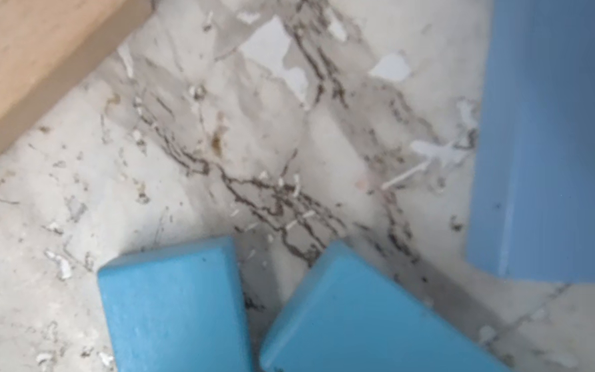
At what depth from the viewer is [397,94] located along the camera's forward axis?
0.103 m

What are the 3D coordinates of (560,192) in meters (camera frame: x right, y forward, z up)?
(0.045, 0.092, -0.002)

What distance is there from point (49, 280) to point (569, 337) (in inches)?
4.65

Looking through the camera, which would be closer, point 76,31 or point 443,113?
point 76,31

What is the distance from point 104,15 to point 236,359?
0.068 meters

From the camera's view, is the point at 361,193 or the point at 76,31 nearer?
the point at 76,31

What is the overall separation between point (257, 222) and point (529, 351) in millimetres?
65

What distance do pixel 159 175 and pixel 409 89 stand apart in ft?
0.182

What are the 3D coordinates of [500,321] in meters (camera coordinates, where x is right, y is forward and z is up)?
(0.043, 0.108, -0.028)

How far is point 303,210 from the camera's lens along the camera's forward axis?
0.336ft

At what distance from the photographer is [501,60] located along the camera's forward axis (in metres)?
0.098

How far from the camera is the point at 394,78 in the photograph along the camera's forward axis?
0.337 ft

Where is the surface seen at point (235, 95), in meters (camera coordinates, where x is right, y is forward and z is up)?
(-0.014, 0.100, 0.018)

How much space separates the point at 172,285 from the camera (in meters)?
0.087

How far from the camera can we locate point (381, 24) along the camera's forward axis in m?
0.102

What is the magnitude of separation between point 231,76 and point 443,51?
0.043 metres

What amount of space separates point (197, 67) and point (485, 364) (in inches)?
3.16

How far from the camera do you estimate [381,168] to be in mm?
104

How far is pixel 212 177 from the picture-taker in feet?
0.329

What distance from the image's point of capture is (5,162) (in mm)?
96
